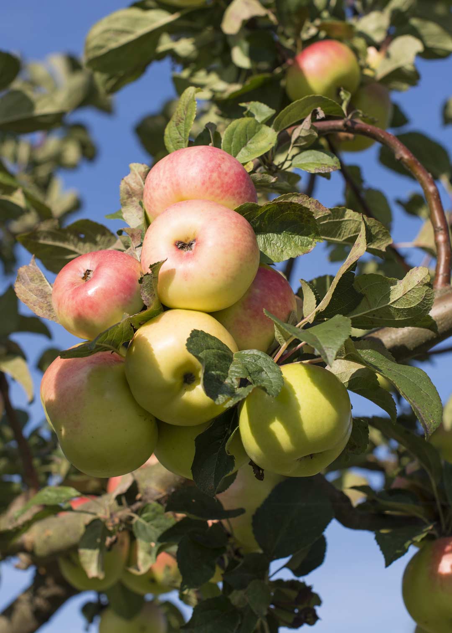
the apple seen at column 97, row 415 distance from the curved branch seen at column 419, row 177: 0.313 meters
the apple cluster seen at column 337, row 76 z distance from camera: 0.910 meters
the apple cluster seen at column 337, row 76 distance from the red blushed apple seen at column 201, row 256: 0.412 meters
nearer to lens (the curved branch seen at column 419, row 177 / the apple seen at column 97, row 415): the apple
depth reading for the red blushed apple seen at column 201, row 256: 0.564 meters
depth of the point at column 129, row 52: 1.042 meters
